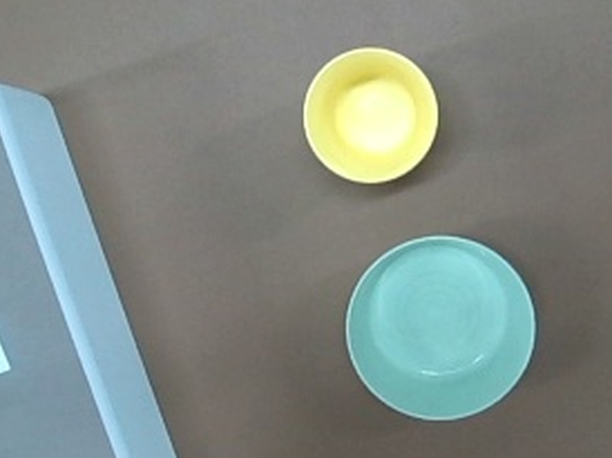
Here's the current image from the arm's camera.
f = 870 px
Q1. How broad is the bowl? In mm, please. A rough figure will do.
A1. 124 mm

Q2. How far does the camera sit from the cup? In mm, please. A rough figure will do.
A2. 561 mm

